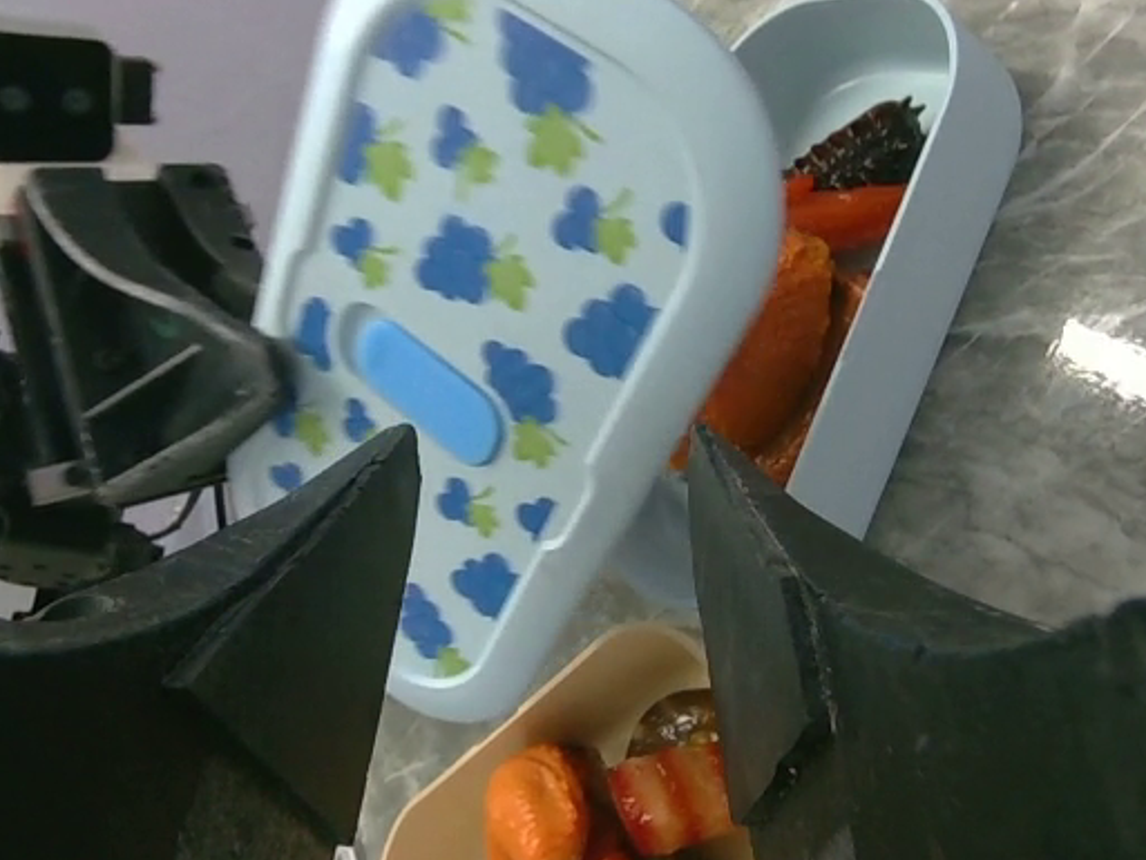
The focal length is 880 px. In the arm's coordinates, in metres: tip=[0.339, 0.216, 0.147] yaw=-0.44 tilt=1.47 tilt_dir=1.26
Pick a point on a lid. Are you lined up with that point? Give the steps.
Lid: at (521, 264)
Where the gripper would land if lowered vertically: (648, 479)
Offset right in the picture ~ 0.000 m
Offset up in the picture ~ 0.034 m
Picture right, in the arm's axes = (cos(yaw), sin(yaw)) = (cos(-0.44), sin(-0.44)) = (0.905, -0.426)
Picture up, in the arm's axes = (-sin(yaw), cos(yaw)) = (0.426, 0.905)
Move = offset right * picture right + offset up * picture up = 0.000 * (0.905, -0.426) + 0.034 * (0.426, 0.905) = (0.014, 0.031) m
New position = tip + move = (0.339, 0.216) + (0.014, 0.031) = (0.353, 0.247) m
Length of the move = sqrt(0.014**2 + 0.031**2) = 0.034 m
Lined up (within 0.02 m)? 0.034 >= 0.02, so no
